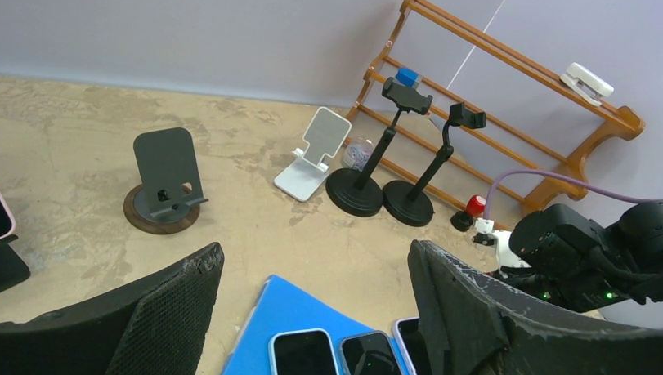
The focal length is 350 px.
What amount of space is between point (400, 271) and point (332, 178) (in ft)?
0.67

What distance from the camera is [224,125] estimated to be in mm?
660

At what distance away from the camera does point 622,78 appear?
0.67m

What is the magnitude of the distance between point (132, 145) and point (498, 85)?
31.94 inches

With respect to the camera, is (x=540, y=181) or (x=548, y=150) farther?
(x=540, y=181)

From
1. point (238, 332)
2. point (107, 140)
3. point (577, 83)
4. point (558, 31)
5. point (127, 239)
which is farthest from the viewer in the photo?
point (558, 31)

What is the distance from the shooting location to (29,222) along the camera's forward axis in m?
0.41

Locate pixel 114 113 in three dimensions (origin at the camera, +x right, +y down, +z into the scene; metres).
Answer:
(-0.353, -0.119, 0.576)

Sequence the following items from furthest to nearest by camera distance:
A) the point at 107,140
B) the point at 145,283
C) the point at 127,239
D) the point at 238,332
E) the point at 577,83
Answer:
1. the point at 577,83
2. the point at 107,140
3. the point at 127,239
4. the point at 238,332
5. the point at 145,283

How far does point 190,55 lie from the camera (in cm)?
66.2

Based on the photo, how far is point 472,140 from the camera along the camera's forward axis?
2.887 feet

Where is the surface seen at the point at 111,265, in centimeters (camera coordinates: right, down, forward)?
(-25.2, 8.9, 40.6)

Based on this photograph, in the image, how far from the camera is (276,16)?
2.190 ft

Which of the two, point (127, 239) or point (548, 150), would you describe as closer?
point (127, 239)

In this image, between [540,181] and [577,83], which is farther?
[540,181]

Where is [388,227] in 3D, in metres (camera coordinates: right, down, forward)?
(0.104, 0.072, 0.632)

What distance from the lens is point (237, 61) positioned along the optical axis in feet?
2.32

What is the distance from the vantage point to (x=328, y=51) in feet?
2.53

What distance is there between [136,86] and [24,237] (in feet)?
1.22

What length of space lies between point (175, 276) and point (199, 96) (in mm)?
657

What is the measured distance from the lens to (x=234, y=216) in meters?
0.52

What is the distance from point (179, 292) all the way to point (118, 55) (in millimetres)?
656

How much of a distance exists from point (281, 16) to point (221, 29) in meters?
0.12
